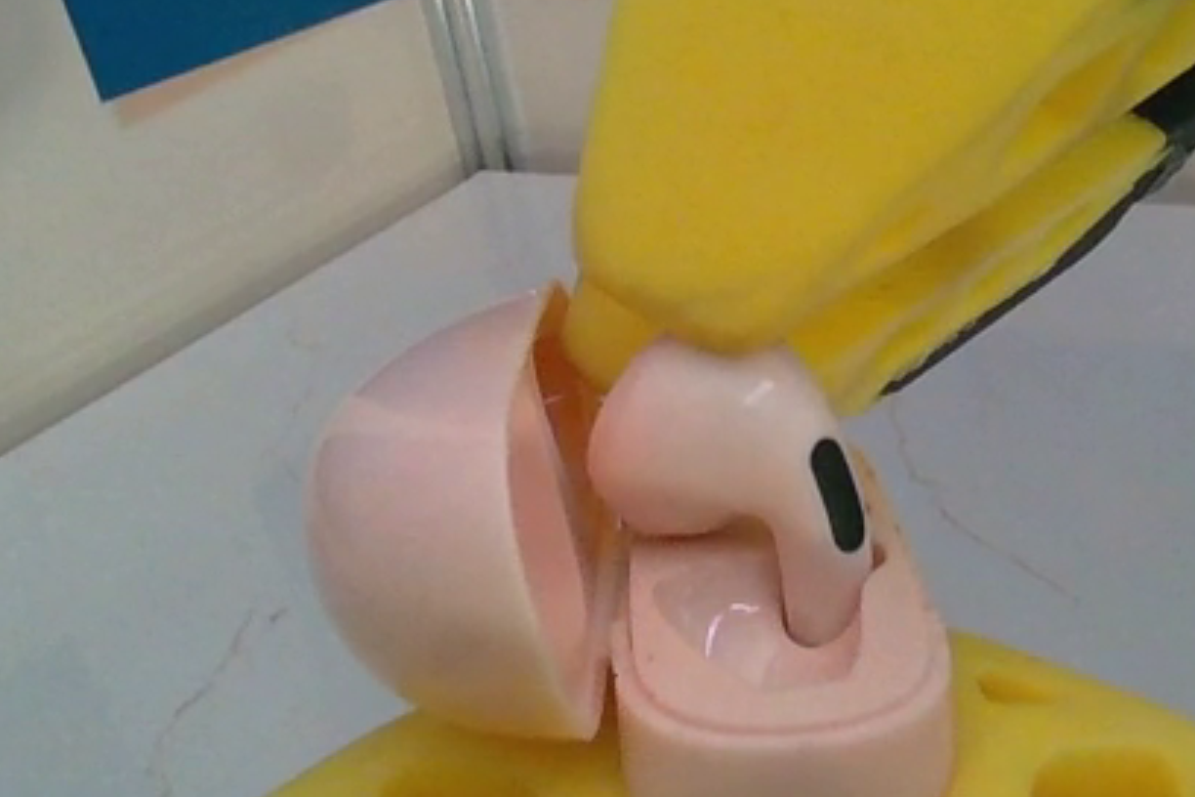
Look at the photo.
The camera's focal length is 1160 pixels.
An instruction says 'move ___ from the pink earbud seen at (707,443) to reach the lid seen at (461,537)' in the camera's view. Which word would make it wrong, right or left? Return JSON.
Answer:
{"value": "right"}
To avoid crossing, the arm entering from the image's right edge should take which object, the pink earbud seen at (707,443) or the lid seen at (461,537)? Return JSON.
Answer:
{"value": "the pink earbud"}
